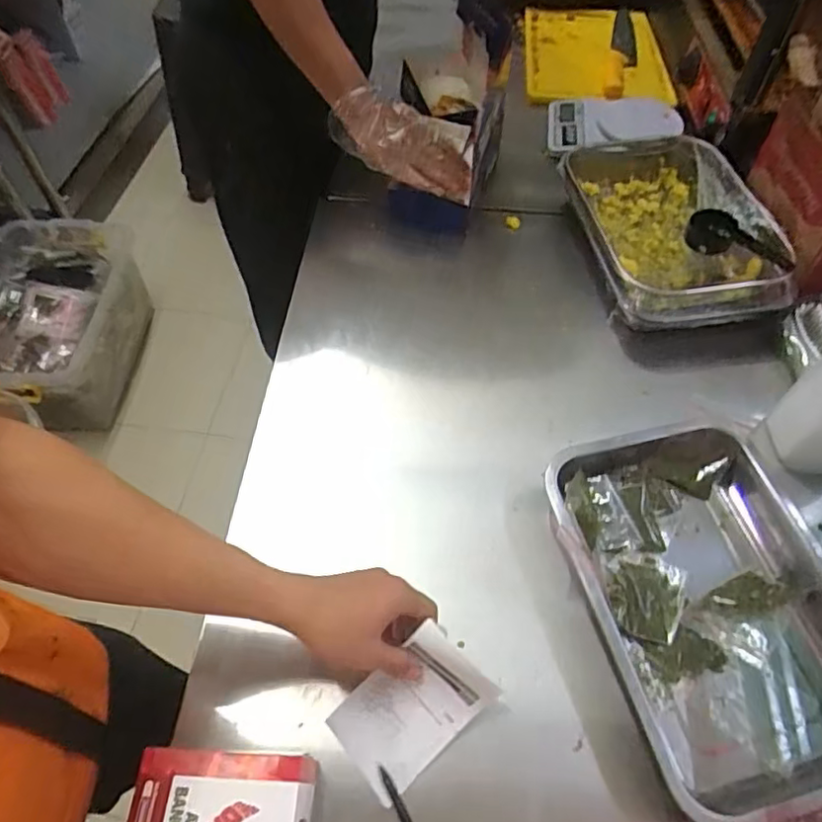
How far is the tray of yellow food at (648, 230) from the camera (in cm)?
77.8
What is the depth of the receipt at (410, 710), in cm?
47.3
